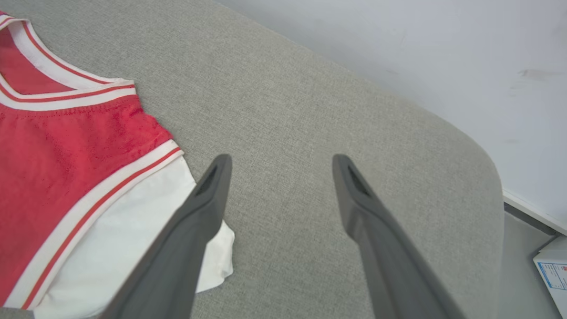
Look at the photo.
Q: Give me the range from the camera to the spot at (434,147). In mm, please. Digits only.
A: 321
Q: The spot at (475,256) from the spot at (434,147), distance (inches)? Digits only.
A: 5.1
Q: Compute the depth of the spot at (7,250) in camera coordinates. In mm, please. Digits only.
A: 186
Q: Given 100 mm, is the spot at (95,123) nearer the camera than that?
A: Nope.
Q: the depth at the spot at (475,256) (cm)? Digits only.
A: 28.5
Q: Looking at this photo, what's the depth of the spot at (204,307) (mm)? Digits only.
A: 208
